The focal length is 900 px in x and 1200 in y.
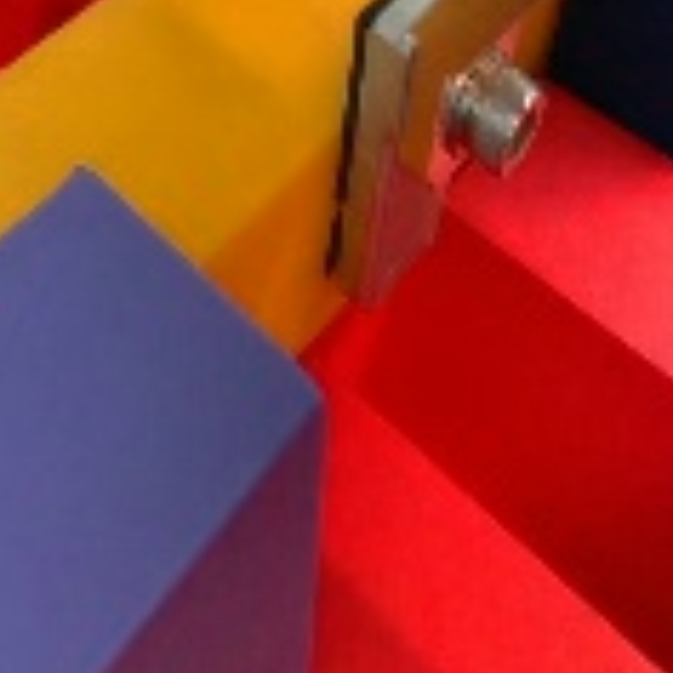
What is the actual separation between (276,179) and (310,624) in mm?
43

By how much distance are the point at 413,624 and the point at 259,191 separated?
0.048m

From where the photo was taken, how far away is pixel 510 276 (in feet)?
0.512

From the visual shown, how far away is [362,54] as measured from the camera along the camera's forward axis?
0.111 metres

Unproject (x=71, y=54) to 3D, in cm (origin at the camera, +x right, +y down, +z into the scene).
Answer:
(-3.6, -2.9, 11.8)

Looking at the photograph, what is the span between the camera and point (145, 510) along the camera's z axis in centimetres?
6.1

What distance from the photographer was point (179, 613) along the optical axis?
62mm

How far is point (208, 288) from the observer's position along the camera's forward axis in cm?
7.1

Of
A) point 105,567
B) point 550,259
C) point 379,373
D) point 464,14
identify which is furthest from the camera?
point 379,373

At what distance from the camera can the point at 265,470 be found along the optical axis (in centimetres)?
6.4

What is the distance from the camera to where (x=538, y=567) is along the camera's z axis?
0.127 metres

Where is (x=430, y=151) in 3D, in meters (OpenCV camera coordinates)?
(0.012, -0.018, 0.118)

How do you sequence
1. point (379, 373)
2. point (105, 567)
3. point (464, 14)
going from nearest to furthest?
point (105, 567)
point (464, 14)
point (379, 373)

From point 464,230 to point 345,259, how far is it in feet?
0.119

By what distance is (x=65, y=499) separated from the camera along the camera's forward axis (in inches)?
2.41

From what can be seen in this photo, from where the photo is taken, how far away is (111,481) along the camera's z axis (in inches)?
2.45

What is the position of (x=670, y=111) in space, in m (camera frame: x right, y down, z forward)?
(0.058, -0.030, 0.164)

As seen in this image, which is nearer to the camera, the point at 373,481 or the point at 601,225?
the point at 373,481

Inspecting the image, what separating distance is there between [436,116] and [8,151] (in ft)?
0.177

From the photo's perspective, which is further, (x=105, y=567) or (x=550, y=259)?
(x=550, y=259)

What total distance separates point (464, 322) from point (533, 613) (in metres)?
0.053

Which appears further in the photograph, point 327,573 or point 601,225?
point 601,225

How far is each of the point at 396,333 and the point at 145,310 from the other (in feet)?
0.368
